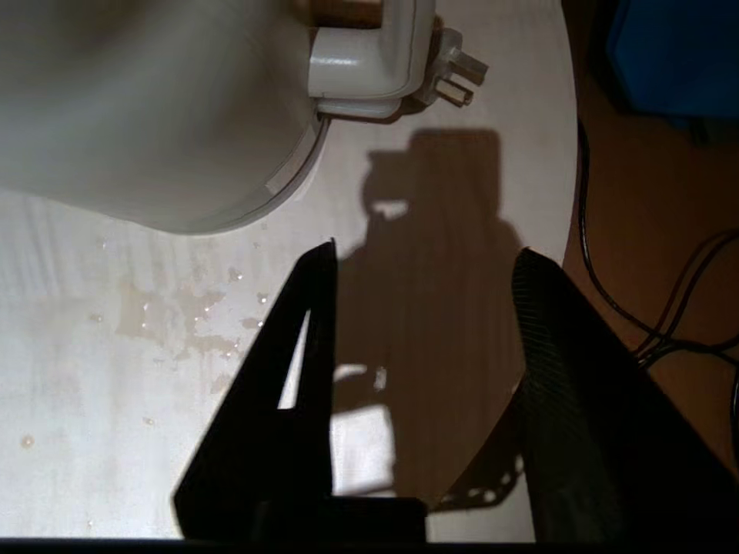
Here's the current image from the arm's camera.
In camera coordinates, the spot at pixel <386, 414> has a depth of 23.0 centimeters.
In camera coordinates, the spot at pixel <427, 169> has a depth of 22.1 centimeters.
In camera coordinates, the spot at pixel <498, 245> has a depth of 22.2 centimeters.
In camera coordinates, the spot at pixel <158, 448> has a depth of 23.6 centimeters.
In camera coordinates, the spot at pixel <199, 298> has a depth of 22.8 centimeters.
In camera coordinates, the spot at pixel <138, 233> has a depth of 23.0 centimeters.
From where the picture was taken, the spot at pixel <79, 237> is about 23.4 centimeters away.
